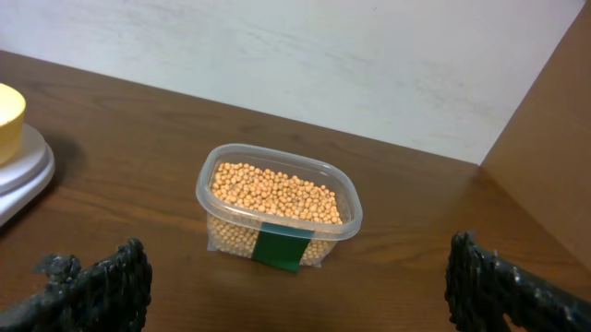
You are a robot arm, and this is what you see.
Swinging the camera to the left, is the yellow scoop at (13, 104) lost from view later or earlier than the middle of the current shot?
later
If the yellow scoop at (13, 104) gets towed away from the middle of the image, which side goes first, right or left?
left
